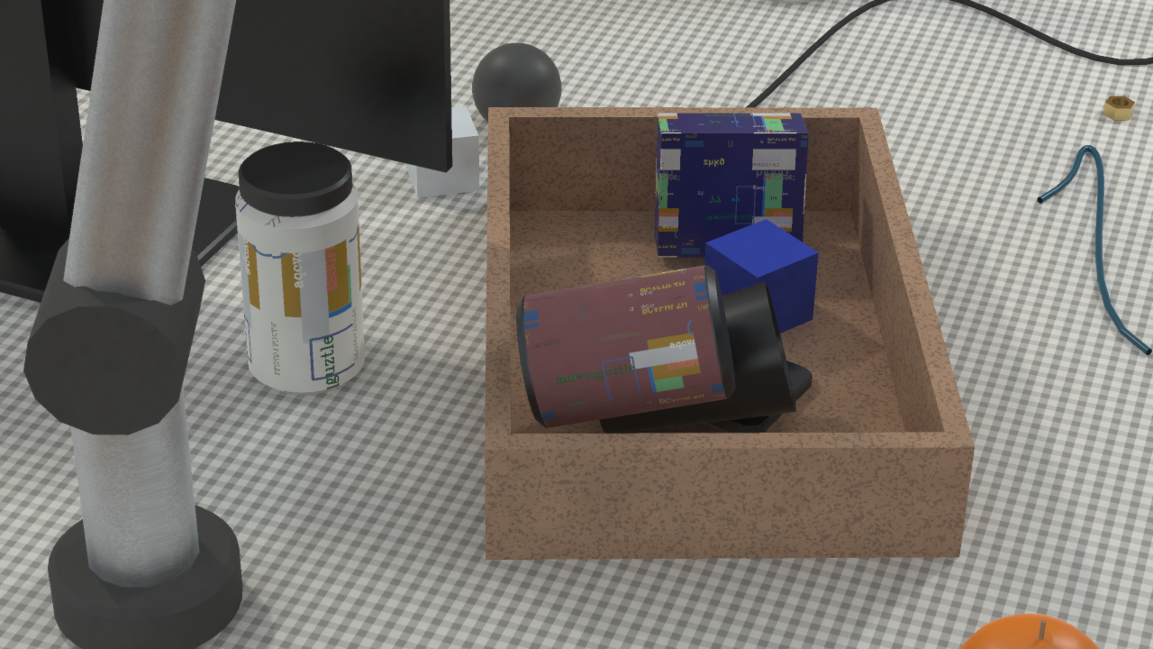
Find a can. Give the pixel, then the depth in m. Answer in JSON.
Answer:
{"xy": [625, 347], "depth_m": 1.225}

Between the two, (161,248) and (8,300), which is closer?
(161,248)

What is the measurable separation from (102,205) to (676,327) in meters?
0.325

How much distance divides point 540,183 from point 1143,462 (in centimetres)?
44.7

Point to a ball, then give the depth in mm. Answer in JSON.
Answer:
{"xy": [516, 79], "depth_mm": 1609}

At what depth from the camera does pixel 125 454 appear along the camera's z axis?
1127mm

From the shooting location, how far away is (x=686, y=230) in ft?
4.888

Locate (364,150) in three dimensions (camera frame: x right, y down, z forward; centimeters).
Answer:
(-12.9, -10.6, 139.2)

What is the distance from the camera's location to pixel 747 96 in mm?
1704

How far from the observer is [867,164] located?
1.488 meters

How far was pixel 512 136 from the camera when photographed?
1523 mm

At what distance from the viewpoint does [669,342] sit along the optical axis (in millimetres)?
1222

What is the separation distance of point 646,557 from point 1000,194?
0.475 meters

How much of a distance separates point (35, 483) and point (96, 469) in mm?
181

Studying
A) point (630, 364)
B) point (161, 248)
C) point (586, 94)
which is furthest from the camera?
point (586, 94)

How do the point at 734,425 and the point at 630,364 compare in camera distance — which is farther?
the point at 734,425

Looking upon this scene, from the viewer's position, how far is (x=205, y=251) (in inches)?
58.86

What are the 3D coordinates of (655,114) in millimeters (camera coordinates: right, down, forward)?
(52, -140, 1522)

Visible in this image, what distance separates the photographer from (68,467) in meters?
1.315
